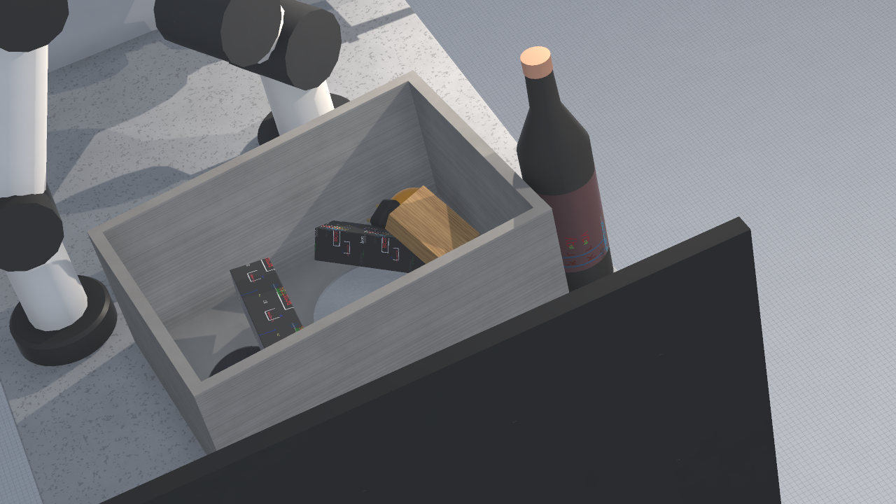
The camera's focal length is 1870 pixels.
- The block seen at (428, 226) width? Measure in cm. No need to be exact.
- 7 cm
